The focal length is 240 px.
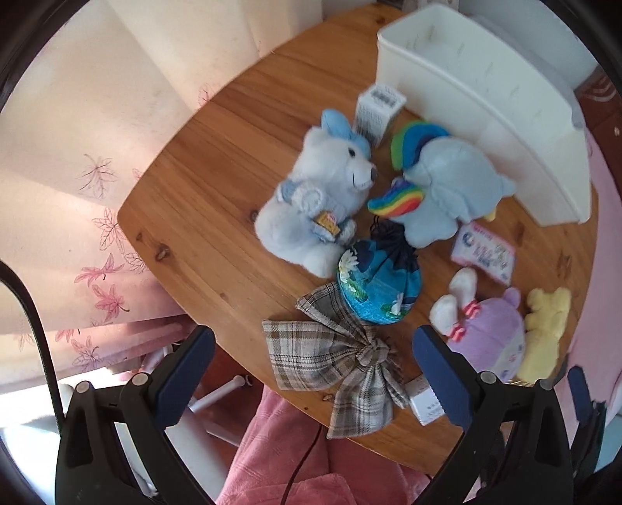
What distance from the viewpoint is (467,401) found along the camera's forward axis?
0.05m

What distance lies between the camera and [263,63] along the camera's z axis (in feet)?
0.79

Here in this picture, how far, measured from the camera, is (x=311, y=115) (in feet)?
0.75

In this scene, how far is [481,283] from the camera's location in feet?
0.68

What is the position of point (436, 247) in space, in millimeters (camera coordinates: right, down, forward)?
(124, -12, 215)

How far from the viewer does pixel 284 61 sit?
0.24 metres

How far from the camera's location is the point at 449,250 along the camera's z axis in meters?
0.21

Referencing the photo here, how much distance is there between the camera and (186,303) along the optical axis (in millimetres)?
227

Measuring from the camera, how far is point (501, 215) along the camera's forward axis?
0.21m

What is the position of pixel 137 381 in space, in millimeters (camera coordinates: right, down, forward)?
(-60, 42, 58)

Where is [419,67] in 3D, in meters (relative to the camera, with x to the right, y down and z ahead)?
(0.104, -0.185, 0.155)

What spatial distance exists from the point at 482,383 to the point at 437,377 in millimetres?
22

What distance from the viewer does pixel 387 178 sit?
22.5 centimetres
